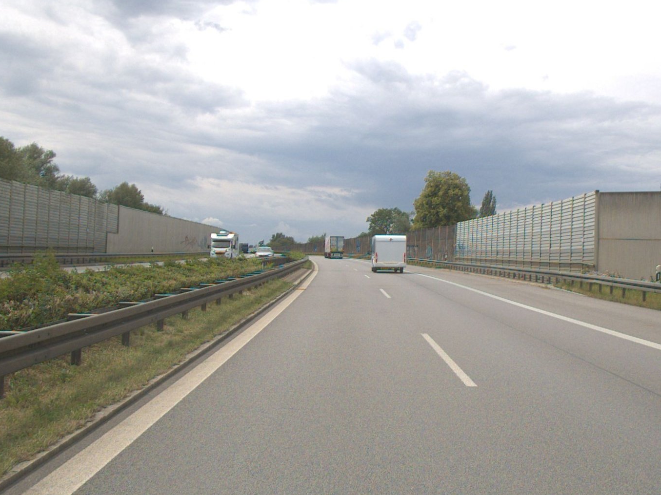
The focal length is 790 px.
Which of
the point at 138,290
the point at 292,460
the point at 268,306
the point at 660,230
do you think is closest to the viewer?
the point at 292,460

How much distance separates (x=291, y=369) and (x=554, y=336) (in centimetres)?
662

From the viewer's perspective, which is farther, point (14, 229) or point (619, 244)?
point (14, 229)

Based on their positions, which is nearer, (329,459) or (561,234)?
(329,459)

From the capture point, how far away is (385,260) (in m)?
55.7

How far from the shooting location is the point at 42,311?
26.9ft

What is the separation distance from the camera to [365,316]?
1895 cm

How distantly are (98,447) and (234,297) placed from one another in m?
14.8

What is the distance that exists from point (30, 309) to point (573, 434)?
17.8 ft

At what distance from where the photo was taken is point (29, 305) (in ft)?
29.7

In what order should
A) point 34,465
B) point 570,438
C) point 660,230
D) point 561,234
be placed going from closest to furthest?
point 34,465 → point 570,438 → point 660,230 → point 561,234

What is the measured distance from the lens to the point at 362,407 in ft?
26.1

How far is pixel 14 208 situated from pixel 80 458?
139 ft

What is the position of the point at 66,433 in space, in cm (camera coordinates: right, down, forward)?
(-208, 140, 636)

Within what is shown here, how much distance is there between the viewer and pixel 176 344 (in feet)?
38.6

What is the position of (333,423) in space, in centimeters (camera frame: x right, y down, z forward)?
(3, 153, 719)

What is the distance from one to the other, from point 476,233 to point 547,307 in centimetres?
4220

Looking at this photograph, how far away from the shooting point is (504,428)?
6977 mm

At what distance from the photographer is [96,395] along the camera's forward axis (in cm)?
769

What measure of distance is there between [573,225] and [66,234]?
3336 cm

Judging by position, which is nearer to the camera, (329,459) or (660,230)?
(329,459)

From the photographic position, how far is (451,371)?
1032 centimetres

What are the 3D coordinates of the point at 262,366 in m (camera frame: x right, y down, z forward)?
(-0.93, 1.55, 10.80)
